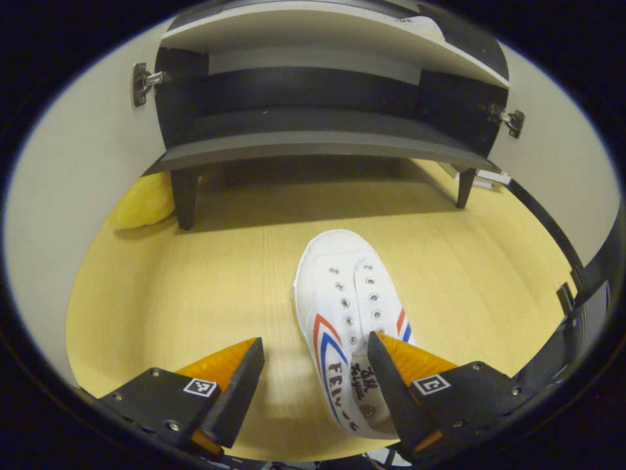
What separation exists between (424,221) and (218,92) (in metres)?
0.467

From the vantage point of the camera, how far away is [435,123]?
0.339 metres

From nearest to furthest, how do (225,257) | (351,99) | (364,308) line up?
(364,308) → (225,257) → (351,99)

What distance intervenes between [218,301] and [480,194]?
59.8 cm

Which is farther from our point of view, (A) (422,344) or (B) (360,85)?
(B) (360,85)

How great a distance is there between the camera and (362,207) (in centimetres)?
31.6

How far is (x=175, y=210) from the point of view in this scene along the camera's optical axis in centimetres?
29.1

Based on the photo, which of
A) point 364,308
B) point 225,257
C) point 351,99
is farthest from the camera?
point 351,99

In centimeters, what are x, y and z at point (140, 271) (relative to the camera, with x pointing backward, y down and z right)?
(-20.9, 5.6, -23.6)

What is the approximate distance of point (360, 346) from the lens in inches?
5.44

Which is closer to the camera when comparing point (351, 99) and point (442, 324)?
point (442, 324)

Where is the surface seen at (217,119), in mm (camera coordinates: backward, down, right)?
(-268, -217, -156)

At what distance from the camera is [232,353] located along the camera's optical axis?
0.109 m

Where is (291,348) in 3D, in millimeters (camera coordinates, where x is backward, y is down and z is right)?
(-172, 123, -20)

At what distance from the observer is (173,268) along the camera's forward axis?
22.0cm

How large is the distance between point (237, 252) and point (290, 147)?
0.153 meters

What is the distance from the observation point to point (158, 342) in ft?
0.499

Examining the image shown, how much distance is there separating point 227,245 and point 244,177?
0.171 metres

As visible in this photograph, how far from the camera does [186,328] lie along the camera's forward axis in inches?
6.74

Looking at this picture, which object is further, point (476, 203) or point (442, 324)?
point (476, 203)

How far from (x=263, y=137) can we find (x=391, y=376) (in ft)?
0.845

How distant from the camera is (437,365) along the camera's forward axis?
0.261ft

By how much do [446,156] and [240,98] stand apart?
381mm
